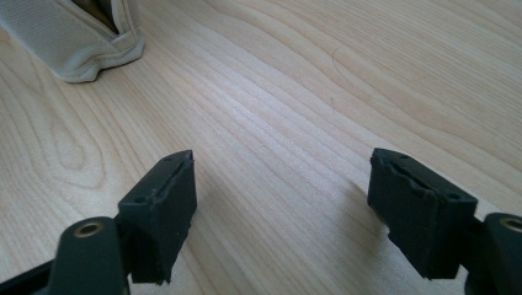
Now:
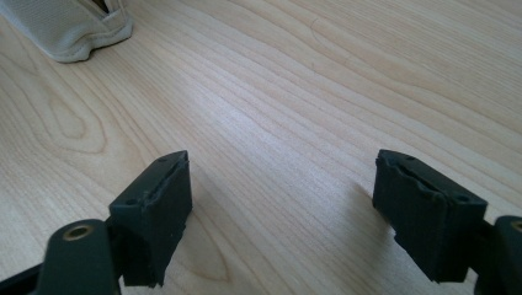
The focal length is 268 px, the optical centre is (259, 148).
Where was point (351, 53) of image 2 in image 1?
[375, 89]
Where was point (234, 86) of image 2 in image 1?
[245, 120]
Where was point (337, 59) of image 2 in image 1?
[359, 95]
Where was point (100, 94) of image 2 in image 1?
[103, 120]
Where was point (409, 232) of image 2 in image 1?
on the gripper
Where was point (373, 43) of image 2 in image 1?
[400, 78]
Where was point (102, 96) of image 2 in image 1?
[106, 123]
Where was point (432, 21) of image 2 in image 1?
[468, 56]
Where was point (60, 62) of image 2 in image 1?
[67, 82]
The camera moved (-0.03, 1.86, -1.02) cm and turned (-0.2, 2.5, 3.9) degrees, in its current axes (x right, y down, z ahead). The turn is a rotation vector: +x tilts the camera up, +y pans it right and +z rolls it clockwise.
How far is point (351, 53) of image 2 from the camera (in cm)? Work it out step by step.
Match in image 1: (375, 89)
Lens distortion: small
With the camera's turn undone = (375, 89) rotated by (0.2, -2.5, -3.9) degrees = (357, 82)
Shift in y = 82 - 53 = 29 px
Pixels from centre = 82 - 148 = -66 px
Depth = (focal length × move down - pixels from centre × move ahead) / shift = (268 × 1.86 - (-66) × (-1.02)) / 29 = (498.48 - 67.32) / 29 = 431.16 / 29 = 14.9 cm
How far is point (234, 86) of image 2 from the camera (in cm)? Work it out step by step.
Match in image 1: (245, 120)
Lens distortion: small
With the camera's turn undone = (245, 120) rotated by (0.2, -2.5, -3.9) degrees = (231, 120)
Shift in y = 120 - 86 = 34 px
Pixels from centre = 120 - 148 = -28 px
Depth = (focal length × move down - pixels from centre × move ahead) / shift = (268 × 1.86 - (-28) × (-1.02)) / 34 = (498.48 - 28.56) / 34 = 469.92 / 34 = 13.8 cm
